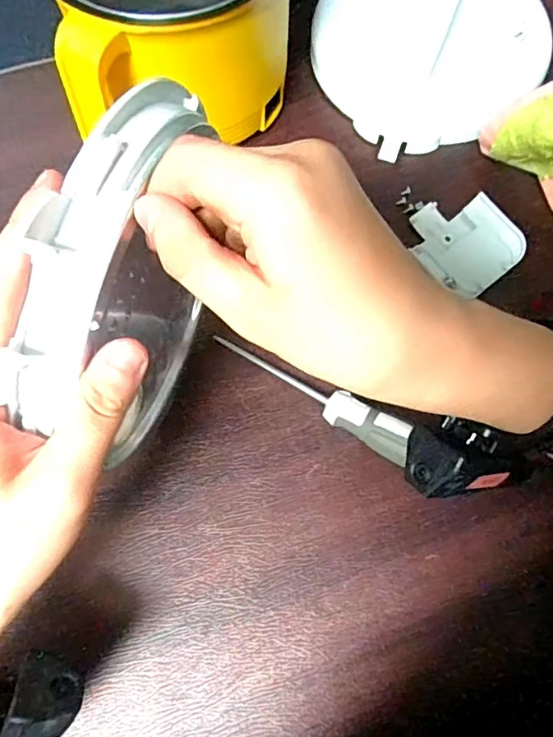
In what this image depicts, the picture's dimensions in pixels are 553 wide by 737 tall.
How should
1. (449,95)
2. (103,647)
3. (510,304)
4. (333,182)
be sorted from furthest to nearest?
(449,95), (510,304), (103,647), (333,182)

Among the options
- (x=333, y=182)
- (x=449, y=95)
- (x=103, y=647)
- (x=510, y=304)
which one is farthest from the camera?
(x=449, y=95)

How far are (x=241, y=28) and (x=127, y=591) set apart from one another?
39.7cm

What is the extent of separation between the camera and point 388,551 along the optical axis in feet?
1.085

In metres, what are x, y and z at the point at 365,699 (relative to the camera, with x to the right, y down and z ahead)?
(0.052, 0.195, 0.303)

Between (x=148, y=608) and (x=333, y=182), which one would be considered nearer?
(x=333, y=182)

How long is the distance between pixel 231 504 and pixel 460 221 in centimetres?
27.5

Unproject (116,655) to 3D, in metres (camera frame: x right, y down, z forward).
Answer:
(-0.096, 0.173, 0.312)

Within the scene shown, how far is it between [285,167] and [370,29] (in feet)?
1.237

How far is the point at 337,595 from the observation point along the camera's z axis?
322 mm

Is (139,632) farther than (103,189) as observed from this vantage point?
Yes

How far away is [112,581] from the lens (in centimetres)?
32.4

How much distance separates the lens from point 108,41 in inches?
13.00

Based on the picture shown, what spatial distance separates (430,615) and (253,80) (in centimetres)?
40.2

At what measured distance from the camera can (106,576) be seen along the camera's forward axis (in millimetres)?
325

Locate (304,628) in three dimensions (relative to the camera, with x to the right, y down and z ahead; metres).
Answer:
(0.017, 0.159, 0.315)

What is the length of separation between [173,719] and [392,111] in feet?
1.552

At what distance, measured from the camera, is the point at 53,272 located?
6.71 inches

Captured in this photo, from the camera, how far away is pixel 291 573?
327 mm

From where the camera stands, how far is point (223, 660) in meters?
0.310

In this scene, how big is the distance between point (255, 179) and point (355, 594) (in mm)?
261

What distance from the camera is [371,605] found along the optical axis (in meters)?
0.320

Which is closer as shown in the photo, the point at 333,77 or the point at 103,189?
the point at 103,189
